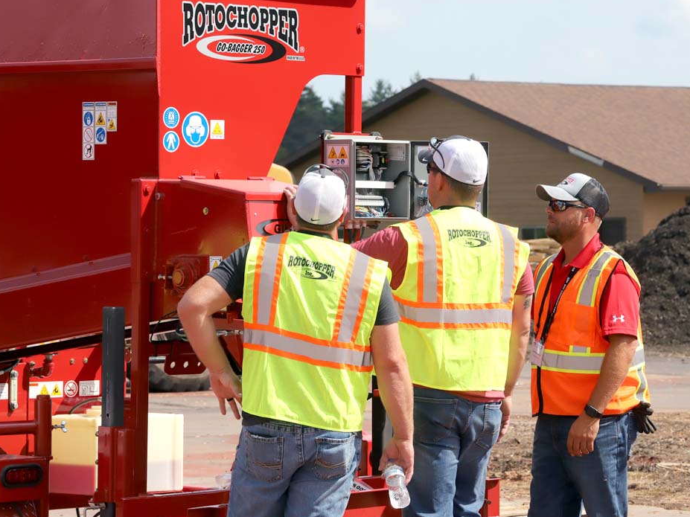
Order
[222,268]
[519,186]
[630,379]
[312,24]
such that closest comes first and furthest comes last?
[222,268], [630,379], [312,24], [519,186]

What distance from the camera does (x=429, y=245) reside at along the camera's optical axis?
9063 millimetres

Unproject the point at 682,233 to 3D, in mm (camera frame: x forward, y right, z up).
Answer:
(46878, 7512, 546)

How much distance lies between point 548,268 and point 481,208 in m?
0.97

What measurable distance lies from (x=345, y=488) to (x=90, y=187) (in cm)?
358

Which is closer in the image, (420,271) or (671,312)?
(420,271)

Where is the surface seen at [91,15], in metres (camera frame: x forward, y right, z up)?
(11.16, -1.34, 1.29)

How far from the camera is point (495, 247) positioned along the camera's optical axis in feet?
30.4

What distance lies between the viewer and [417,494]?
8990mm

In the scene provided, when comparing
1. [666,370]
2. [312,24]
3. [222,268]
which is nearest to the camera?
[222,268]

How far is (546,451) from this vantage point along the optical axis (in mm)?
9872

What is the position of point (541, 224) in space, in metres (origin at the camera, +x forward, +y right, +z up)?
(55.65, 5.18, 0.90)

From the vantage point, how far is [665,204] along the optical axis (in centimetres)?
5294

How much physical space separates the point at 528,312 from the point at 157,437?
3490 mm

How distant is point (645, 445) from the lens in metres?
20.9

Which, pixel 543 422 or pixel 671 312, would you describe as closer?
pixel 543 422

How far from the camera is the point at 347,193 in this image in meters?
10.9

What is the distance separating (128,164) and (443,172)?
230 cm

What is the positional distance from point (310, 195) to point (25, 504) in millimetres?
3422

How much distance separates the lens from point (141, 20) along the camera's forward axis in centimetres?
1081

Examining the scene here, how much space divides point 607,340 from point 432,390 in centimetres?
99

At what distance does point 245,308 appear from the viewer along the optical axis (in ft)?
27.0

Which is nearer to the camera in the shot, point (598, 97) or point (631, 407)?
point (631, 407)
